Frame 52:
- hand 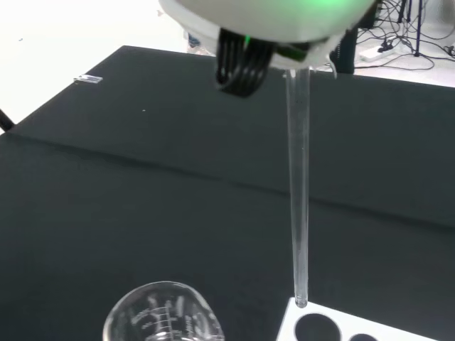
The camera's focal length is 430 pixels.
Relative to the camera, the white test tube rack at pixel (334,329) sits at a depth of 29.2 cm.
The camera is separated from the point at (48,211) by 50.6 cm.
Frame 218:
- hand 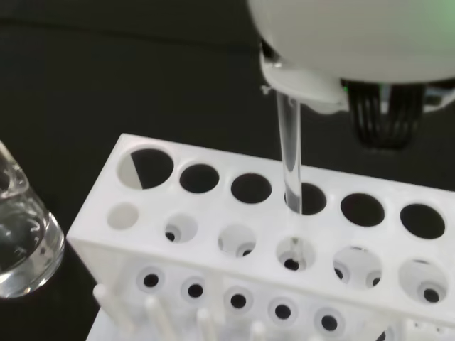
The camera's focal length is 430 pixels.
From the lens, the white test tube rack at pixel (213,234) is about 21.3 cm away.
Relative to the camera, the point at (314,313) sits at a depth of 27.3 cm.
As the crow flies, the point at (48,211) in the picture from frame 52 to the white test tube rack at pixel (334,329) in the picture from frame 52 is 35.8 cm.
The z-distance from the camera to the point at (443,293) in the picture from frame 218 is 28.0 cm.
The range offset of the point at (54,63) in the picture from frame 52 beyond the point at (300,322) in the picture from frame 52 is 208.4 cm.
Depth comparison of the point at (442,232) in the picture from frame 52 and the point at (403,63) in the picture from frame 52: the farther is the point at (403,63) in the picture from frame 52.
